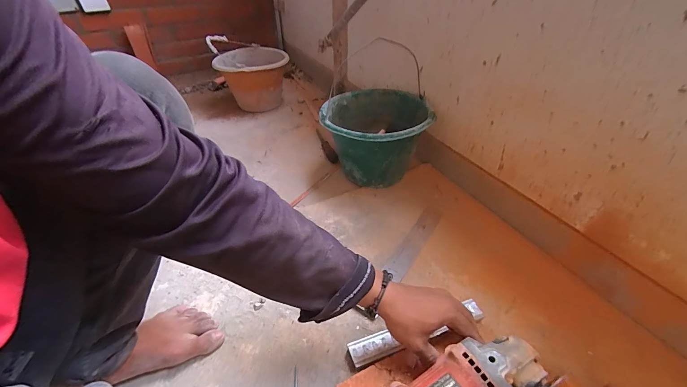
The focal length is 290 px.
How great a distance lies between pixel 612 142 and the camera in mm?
433

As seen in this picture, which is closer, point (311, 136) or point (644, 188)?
point (644, 188)

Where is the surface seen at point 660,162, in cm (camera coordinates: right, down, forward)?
(42.8, -4.2, 39.5)

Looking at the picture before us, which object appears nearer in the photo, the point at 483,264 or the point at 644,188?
the point at 644,188

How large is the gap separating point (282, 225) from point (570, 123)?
487 mm

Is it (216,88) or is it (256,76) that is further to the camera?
(216,88)

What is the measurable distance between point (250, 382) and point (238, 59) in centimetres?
104.2

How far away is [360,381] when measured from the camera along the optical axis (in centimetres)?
38.3

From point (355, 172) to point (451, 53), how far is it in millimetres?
346

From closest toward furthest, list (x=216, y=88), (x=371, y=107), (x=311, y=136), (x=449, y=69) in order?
(x=449, y=69) < (x=371, y=107) < (x=311, y=136) < (x=216, y=88)

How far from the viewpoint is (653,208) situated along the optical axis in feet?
1.357

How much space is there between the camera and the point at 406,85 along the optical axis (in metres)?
0.934

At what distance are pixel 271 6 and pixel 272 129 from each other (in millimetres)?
817

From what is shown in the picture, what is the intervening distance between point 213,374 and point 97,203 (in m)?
0.330

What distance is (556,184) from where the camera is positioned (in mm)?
525

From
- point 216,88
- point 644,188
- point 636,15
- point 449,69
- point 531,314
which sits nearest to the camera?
point 636,15

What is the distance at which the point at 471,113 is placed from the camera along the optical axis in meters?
0.650

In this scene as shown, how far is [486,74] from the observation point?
59.3 cm

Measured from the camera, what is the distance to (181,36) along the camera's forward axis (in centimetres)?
135.6

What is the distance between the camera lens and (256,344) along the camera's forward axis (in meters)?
0.464

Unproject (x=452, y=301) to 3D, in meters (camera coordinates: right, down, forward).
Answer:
(0.139, 0.139, 0.375)

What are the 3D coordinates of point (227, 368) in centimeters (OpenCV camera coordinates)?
(-17.3, 26.1, 43.8)

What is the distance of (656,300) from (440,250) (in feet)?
1.050
